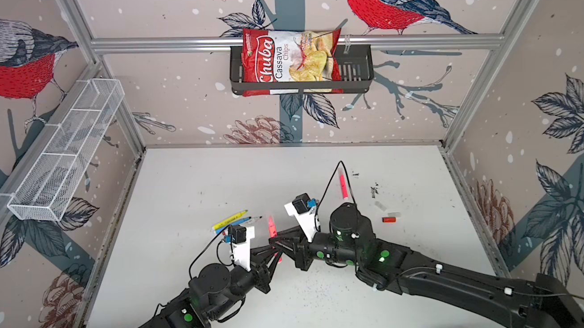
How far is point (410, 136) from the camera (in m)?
1.251
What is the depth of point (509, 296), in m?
0.452
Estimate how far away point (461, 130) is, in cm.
119.2
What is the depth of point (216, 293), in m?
0.556
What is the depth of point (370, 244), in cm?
59.9
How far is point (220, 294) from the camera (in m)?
0.562
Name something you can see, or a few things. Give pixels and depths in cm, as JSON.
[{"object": "yellow highlighter pen", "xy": [236, 216], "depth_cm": 102.4}, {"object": "red cassava chips bag", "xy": [267, 55], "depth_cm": 89.1}]
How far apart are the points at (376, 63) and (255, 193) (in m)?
0.574
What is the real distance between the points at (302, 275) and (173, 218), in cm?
44.2
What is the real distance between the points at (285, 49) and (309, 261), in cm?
56.1
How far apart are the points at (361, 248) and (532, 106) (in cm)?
65.0
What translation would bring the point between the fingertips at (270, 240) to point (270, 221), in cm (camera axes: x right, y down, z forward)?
0.1, -4.6, -2.5
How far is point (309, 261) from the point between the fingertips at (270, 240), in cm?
10.4
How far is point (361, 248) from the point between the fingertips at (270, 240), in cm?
22.2
